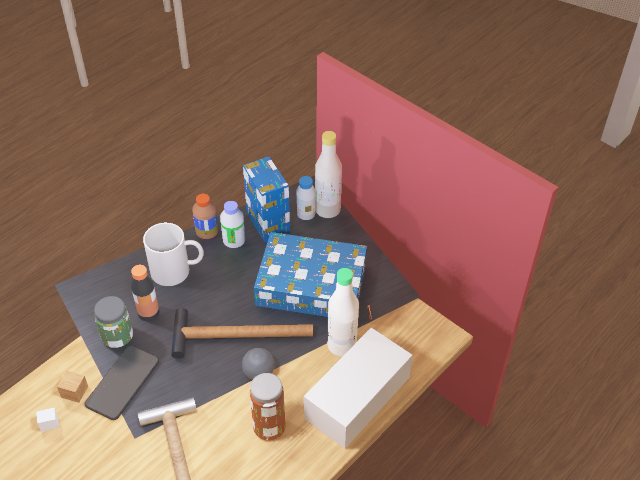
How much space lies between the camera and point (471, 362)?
2.298 meters

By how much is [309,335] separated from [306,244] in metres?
0.211

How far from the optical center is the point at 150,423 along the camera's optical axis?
1750 millimetres

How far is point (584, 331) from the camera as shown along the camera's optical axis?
264.1 cm

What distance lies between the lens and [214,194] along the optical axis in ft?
9.839

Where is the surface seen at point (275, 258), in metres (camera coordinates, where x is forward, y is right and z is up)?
(1.952, -0.096, -0.040)

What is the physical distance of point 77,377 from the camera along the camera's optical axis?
5.843 ft

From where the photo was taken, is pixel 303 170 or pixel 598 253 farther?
pixel 303 170

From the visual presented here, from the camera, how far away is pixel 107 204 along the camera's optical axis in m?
2.967

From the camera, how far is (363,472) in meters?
2.345

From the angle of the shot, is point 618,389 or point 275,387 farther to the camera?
point 618,389

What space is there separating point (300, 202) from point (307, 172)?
3.299 ft

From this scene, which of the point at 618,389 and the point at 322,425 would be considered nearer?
the point at 322,425

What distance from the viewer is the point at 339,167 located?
79.46 inches

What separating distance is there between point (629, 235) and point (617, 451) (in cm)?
78.5

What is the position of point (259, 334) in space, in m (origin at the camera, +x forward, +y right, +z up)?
(1.876, -0.125, -0.195)

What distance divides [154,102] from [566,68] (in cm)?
155.2
